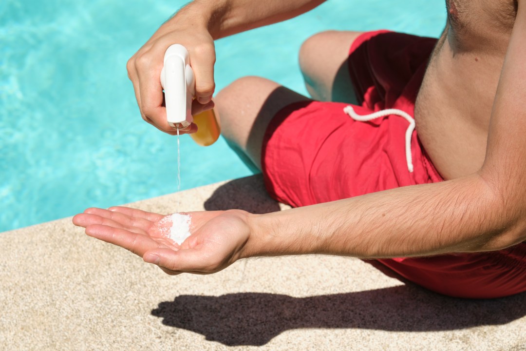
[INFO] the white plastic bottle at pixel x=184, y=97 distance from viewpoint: 0.750 m
